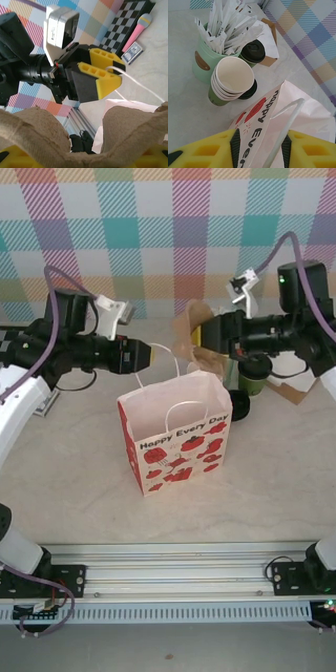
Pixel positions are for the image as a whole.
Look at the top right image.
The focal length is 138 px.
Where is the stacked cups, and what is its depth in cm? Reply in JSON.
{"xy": [233, 75], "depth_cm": 36.7}
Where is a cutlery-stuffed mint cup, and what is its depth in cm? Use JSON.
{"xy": [206, 63], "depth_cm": 33.8}
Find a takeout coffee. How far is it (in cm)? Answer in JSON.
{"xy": [253, 52], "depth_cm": 40.1}
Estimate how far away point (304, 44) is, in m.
0.742
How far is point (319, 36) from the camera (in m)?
0.680
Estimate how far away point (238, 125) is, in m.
0.269
